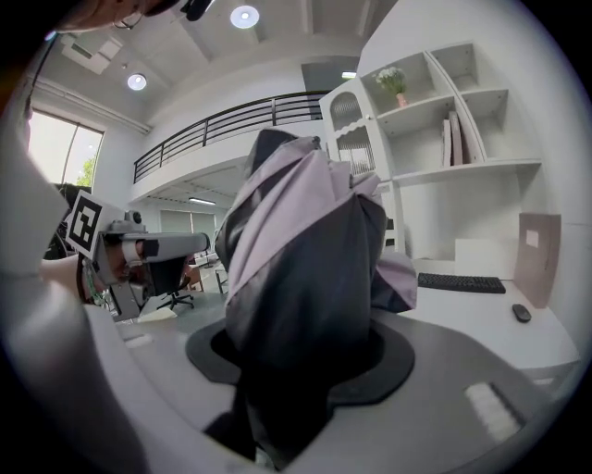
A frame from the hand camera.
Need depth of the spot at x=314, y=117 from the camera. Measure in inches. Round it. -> 80 in
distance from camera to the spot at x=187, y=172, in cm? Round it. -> 215 cm
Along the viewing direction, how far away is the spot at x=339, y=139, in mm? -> 657 mm
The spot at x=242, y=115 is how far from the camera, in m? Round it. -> 2.12 m
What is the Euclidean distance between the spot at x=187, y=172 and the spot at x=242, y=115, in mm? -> 1543 mm
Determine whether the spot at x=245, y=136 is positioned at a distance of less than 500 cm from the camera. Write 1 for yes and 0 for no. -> 1
